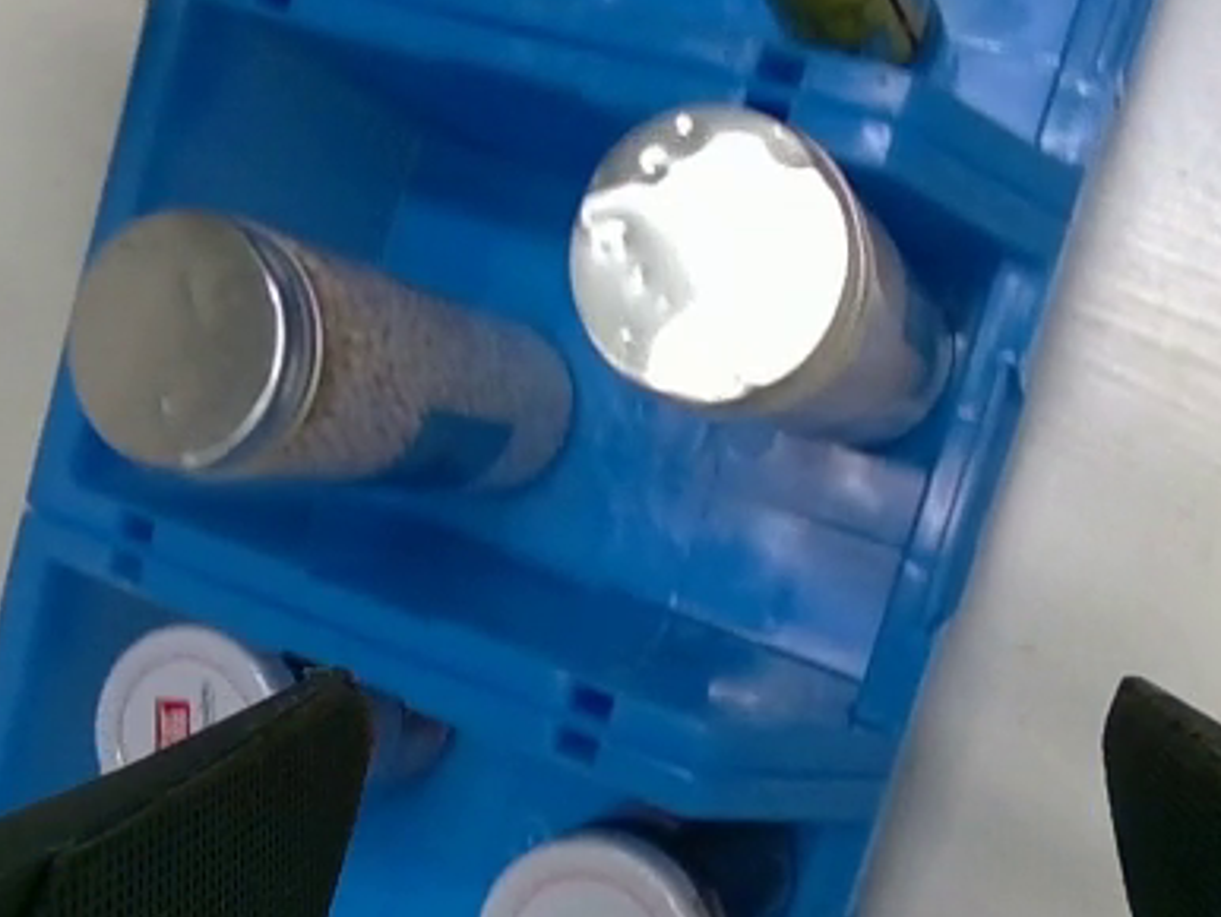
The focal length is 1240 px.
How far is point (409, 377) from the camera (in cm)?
31.2
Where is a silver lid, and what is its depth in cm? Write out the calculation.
Pixel: (191, 336)
Edge pixels: (192, 213), (192, 469)
Span in the image = 469 - 213 = 256 px
Actual span ≈ 5.6 cm
Depth = focal length * actual span / span in the image = 1240 * 5.6 / 256 = 27.1 cm
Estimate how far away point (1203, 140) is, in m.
0.358
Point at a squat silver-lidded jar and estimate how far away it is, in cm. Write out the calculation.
Pixel: (738, 289)
Edge pixels: (718, 416), (816, 146)
Span in the image = sqrt((816 - 718)^2 + (416 - 146)^2) = 287 px
Actual span ≈ 5.4 cm
Depth = focal length * actual span / span in the image = 1240 * 5.4 / 287 = 23.3 cm
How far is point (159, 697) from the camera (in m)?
0.337
